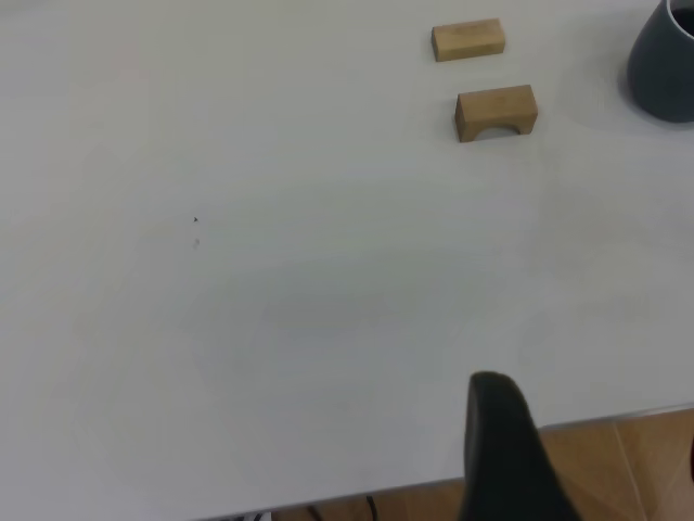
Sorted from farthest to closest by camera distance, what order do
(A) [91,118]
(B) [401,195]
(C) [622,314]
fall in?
(A) [91,118]
(B) [401,195]
(C) [622,314]

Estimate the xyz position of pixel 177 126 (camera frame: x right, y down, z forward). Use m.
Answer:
(-0.155, -0.125, 0.586)

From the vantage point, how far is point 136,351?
50.0cm

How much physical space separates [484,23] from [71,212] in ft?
1.292

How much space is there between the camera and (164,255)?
1.750 ft

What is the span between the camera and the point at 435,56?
606 mm

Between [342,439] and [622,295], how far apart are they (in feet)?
0.769

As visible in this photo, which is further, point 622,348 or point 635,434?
point 635,434

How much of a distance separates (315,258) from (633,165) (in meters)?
0.272

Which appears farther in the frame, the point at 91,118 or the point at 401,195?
the point at 91,118

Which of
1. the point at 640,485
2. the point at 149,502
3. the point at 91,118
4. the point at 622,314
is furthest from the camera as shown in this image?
the point at 640,485

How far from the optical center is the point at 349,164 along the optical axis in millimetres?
562

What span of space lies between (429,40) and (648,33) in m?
0.186

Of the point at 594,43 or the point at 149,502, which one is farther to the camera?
the point at 594,43

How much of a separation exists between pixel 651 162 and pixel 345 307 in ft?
0.916

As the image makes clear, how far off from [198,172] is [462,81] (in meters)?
0.245

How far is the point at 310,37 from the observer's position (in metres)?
0.623

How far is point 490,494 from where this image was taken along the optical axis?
85 mm

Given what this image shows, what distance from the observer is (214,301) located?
0.514 meters

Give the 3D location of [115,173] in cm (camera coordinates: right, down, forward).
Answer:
(-20.3, -8.1, 56.9)

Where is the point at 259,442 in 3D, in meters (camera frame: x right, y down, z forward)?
(-0.066, 0.122, 0.467)

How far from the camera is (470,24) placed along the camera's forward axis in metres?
0.601

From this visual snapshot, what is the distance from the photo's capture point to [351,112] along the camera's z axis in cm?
58.5
